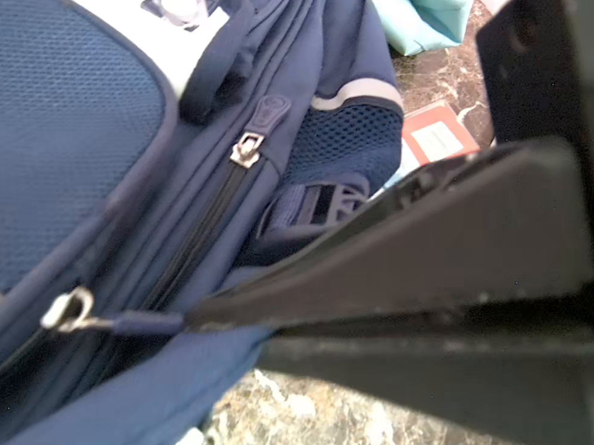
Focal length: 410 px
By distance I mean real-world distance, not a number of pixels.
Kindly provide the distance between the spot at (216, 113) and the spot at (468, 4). 295 mm
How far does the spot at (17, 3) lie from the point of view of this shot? 115 mm
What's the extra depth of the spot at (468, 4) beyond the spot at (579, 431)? 302 mm
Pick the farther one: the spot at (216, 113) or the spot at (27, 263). the spot at (216, 113)
